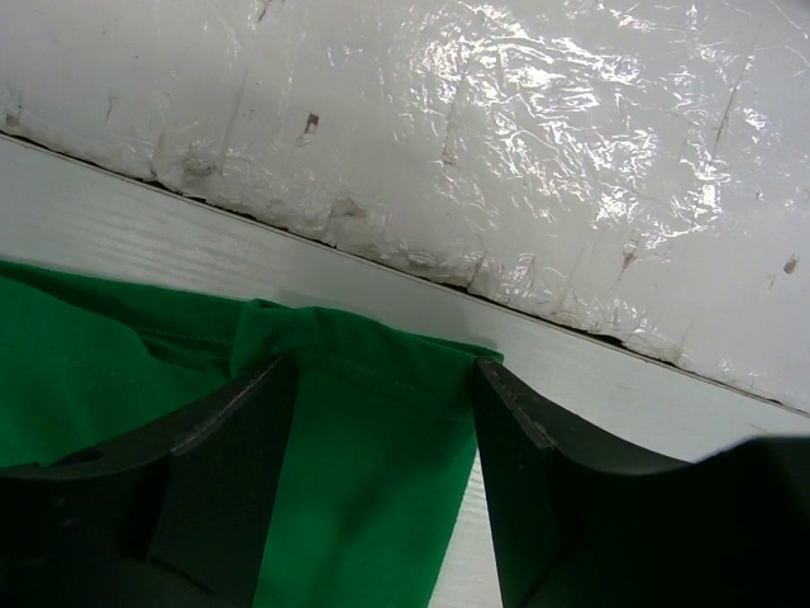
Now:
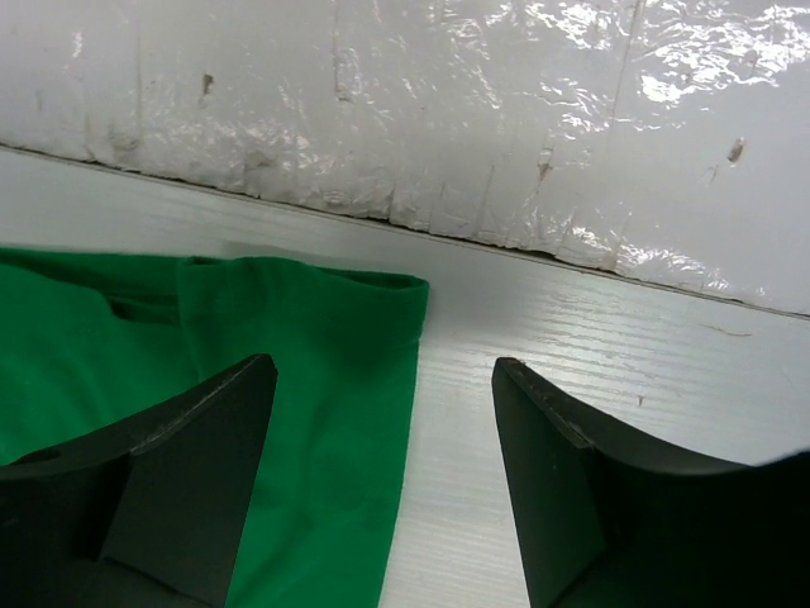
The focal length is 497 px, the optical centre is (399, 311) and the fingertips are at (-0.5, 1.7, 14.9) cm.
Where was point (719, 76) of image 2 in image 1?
[782, 200]
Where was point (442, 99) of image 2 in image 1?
[543, 180]
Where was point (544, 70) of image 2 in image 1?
[638, 171]
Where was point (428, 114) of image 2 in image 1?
[528, 191]
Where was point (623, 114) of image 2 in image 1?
[701, 220]
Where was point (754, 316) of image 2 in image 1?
[792, 418]
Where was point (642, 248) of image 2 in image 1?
[703, 344]
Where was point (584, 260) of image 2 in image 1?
[650, 349]
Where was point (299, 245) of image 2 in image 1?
[368, 302]
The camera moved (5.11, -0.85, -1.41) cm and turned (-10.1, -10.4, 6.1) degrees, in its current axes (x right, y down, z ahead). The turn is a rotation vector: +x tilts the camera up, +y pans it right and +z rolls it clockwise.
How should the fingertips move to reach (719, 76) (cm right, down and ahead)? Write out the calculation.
Same point in image 1: (782, 200)
Lens distortion: small
Corrected for the turn = (782, 200) rotated by (10.1, 10.4, -6.1) degrees = (966, 13)
Shift in x = 966 - 719 = 247 px
Pixels from centre = 966 - 399 = 567 px
Depth = (focal length × move right - pixels from centre × move ahead) / shift = (497 × 5.11 - 567 × (-1.41)) / 247 = (2539.67 - (-799.47)) / 247 = 3339.14 / 247 = 13.5 cm
Right of the camera ≈ 8.8 cm
Down from the camera ≈ -6.5 cm
From the fingertips = (right, down, depth) - fingertips = (8.8, -6.5, 13.5) - (-0.5, 1.7, 14.9) = (9.3, -8.2, -1.4) cm
If I closed now, would that point be between the fingertips? no
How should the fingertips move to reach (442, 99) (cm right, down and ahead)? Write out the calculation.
Same point in image 1: (543, 180)
Lens distortion: small
Corrected for the turn = (543, 180) rotated by (10.1, 10.4, -6.1) degrees = (640, 44)
Shift in x = 640 - 442 = 198 px
Pixels from centre = 640 - 399 = 241 px
Depth = (focal length × move right - pixels from centre × move ahead) / shift = (497 × 5.11 - 241 × (-1.41)) / 198 = (2539.67 - (-339.81)) / 198 = 2879.48 / 198 = 14.5 cm
Right of the camera = (x - centre x) × depth / focal length = (442 - 399) × 14.5 / 497 = 1.3 cm
Down from the camera = (y - centre y) × depth / focal length = (99 - 311) × 14.5 / 497 = -6.2 cm
From the fingertips = (right, down, depth) - fingertips = (1.3, -6.2, 14.5) - (-0.5, 1.7, 14.9) = (1.8, -7.9, -0.4) cm
If I closed now, would that point be between the fingertips? no
